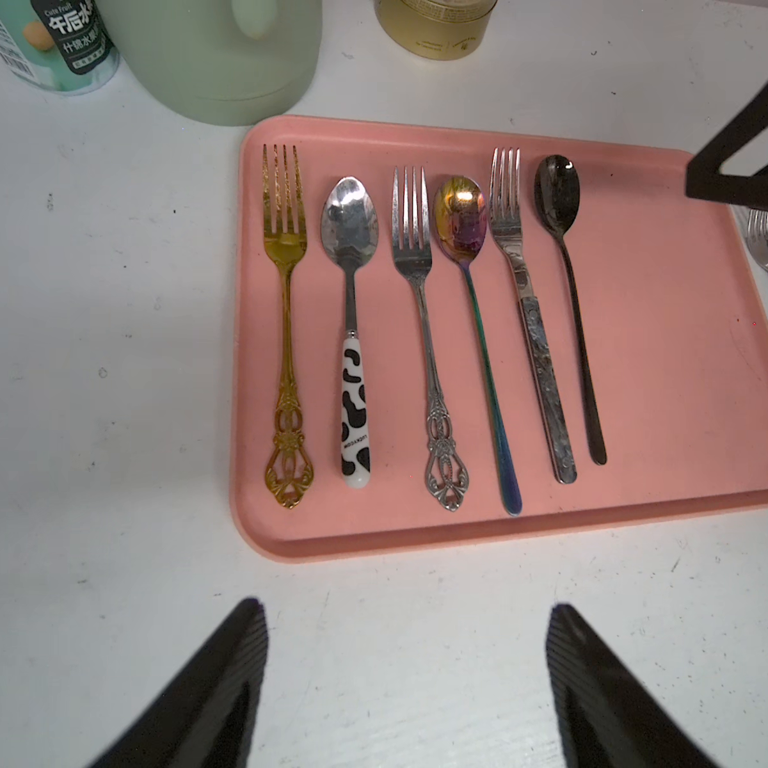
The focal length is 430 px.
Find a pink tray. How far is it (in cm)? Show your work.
Location: (706, 438)
Edges: (520, 136), (520, 536)
Apparent size = 536 − 136 = 400 px
Physical size ≈ 27.7 cm
Depth = focal length × physical size ÷ apparent size = 430 × 27.7 ÷ 400 = 29.8 cm
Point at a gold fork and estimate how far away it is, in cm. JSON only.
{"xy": [287, 473], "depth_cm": 23.7}
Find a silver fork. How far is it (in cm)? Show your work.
Location: (411, 230)
Edges: (403, 176), (451, 510)
Apparent size = √((451 − 403)² + (510 − 176)²) = 337 px
Physical size ≈ 21.6 cm
Depth = focal length × physical size ÷ apparent size = 430 × 21.6 ÷ 337 = 27.6 cm
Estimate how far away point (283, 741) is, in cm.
20.7
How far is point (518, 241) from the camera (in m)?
0.314
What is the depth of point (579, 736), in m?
0.080
